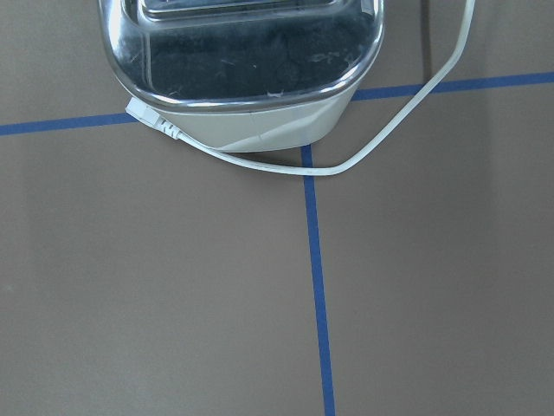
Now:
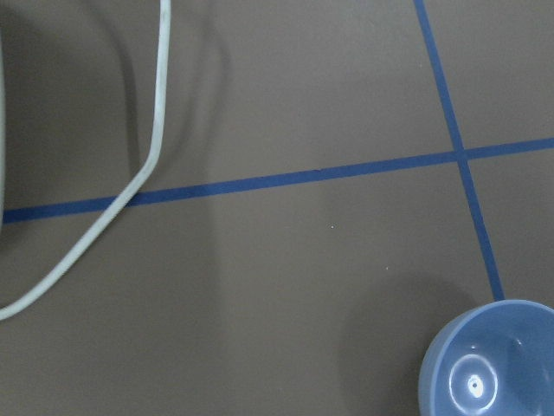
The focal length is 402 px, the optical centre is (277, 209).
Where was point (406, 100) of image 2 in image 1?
out of view
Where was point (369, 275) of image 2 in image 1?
out of view
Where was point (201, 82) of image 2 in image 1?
out of view
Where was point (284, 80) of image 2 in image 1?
out of view
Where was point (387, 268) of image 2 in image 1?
out of view
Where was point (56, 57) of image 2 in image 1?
out of view
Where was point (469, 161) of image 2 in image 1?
out of view
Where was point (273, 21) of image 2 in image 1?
out of view
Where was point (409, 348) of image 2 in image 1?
out of view
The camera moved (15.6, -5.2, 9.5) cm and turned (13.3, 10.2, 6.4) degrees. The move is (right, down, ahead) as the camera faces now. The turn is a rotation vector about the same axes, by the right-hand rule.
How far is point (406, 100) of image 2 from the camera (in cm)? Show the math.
Match in image 1: out of view, so can't triangulate
Depth by eye ≈ 39.3 cm
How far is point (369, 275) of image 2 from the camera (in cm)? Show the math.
Match in image 1: out of view, so can't triangulate
Depth by eye ≈ 34.8 cm
